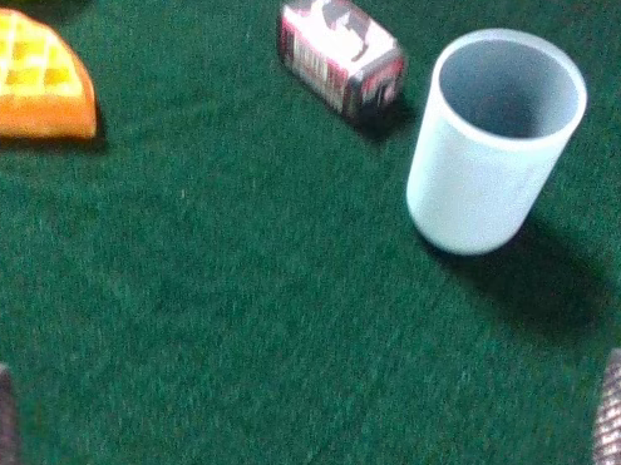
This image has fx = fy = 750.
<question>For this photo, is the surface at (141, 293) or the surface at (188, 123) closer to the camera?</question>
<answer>the surface at (141, 293)</answer>
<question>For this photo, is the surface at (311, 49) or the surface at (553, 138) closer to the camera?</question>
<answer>the surface at (553, 138)</answer>
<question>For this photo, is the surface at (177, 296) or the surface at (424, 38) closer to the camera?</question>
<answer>the surface at (177, 296)</answer>
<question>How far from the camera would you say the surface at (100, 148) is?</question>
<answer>46.1 cm</answer>
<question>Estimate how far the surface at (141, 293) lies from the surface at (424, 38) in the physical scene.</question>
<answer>27.0 cm</answer>
